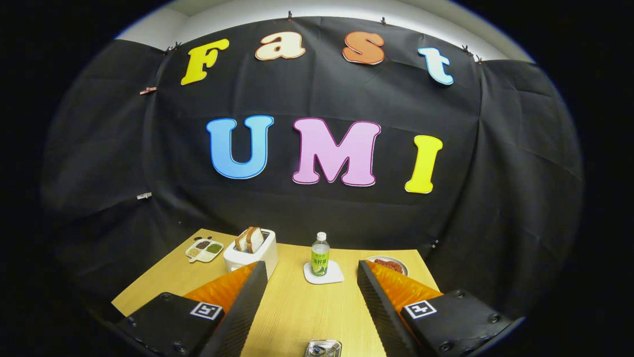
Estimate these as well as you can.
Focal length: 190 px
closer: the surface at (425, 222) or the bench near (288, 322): bench near (288, 322)
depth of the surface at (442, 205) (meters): 0.807
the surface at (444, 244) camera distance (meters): 0.830
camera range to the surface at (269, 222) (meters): 0.902
